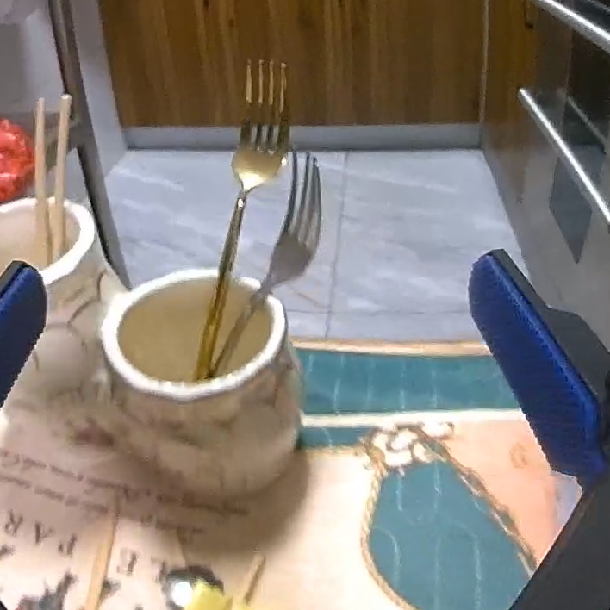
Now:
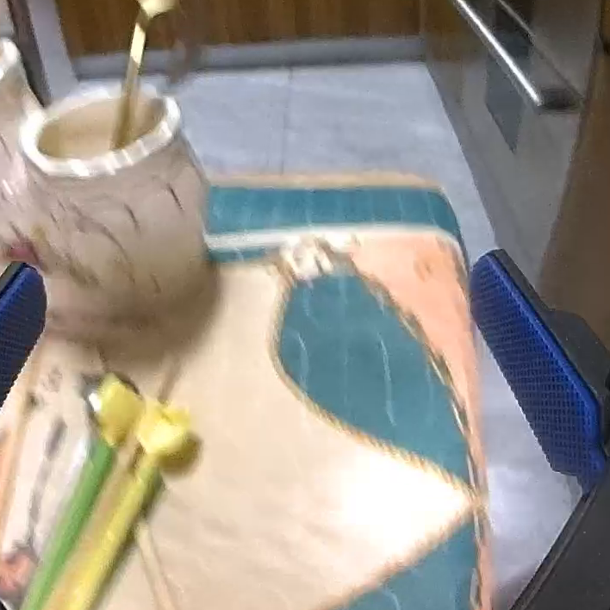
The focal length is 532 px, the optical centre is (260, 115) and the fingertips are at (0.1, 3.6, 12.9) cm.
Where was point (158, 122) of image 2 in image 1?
[264, 336]
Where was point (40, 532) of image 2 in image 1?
out of view
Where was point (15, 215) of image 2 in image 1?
[91, 411]
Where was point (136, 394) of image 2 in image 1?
[221, 591]
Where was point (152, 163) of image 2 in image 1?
[254, 380]
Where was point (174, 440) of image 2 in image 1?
out of view
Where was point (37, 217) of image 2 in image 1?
[119, 418]
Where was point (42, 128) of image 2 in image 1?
[123, 316]
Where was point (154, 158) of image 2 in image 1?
[257, 376]
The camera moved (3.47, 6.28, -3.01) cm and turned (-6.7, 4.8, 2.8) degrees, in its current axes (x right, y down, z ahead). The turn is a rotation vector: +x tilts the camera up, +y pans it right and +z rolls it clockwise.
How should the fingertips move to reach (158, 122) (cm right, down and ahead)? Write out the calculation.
Same point in image 1: (264, 336)
Lens distortion: large, but it mostly cancels out here
With the camera's turn undone = (264, 336) rotated by (6.7, -4.8, -2.8) degrees = (229, 267)
Disparity in y = 267 - 122 = 145 px
Pixels from centre = 267 - 115 = 152 px
Depth = (focal length · move down - pixels from centre · move ahead) / disparity = (532 · 6.28 - 152 · (-3.01)) / 145 = (3340.96 - (-457.52)) / 145 = 3798.48 / 145 = 26.2 cm
Right of the camera = (x - centre x) · depth / focal length = (158 - 260) · 26.2 / 532 = -5.0 cm
Down from the camera = (y - centre y) · depth / focal length = (122 - 115) · 26.2 / 532 = 0.3 cm
Offset = (right, down, depth) - fingertips = (-5.0, 0.3, 26.2) - (0.1, 3.6, 12.9) = (-5.1, -3.3, 13.3) cm
Between the fingers? no
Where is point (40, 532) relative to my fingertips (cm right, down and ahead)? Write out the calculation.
Same point in image 1: out of view, so can't triangulate
Depth by eye ≈ 15.4 cm
Right of the camera ≈ -9.1 cm
Down from the camera ≈ 17.1 cm
Offset = (right, down, depth) - fingertips = (-9.1, 17.1, 15.4) - (0.1, 3.6, 12.9) = (-9.2, 13.5, 2.5) cm
Between the fingers? no
